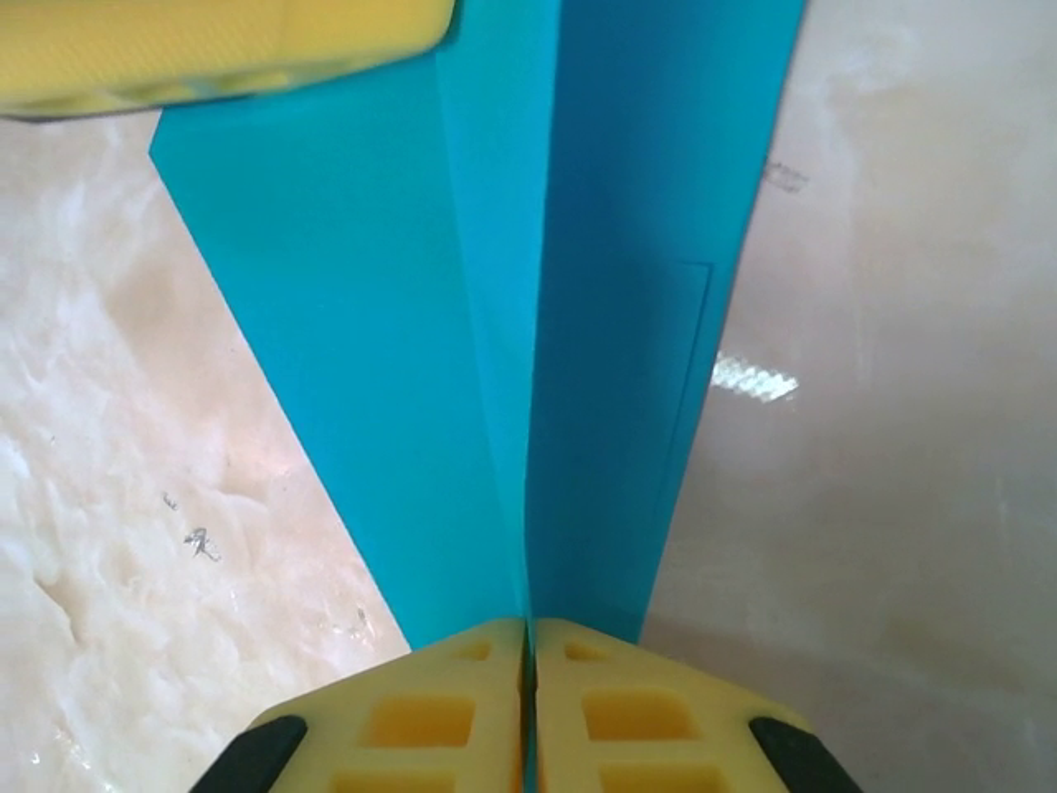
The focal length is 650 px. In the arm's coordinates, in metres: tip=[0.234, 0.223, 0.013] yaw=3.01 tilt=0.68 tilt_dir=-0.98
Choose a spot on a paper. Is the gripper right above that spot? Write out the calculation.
Paper: at (628, 331)
Where the gripper would land: (547, 640)
Gap right in the picture ≈ 0.014 m
Gap up in the picture ≈ 0.045 m
Picture right, in the arm's axes = (cos(yaw), sin(yaw)) = (cos(3.01), sin(3.01)) = (-0.991, 0.131)
Picture up, in the arm's axes = (-sin(yaw), cos(yaw)) = (-0.131, -0.991)
Move = gap right · picture right + gap up · picture up = 0.014 · (-0.991, 0.131) + 0.045 · (-0.131, -0.991) = (-0.020, -0.043) m
Target = tip + move = (0.234, 0.223) + (-0.020, -0.043) = (0.214, 0.180) m
Distance to move = √((-0.020)² + (-0.043)²) = 0.047 m
Lined up (within 0.02 m)? 0.047 ≥ 0.02, so no
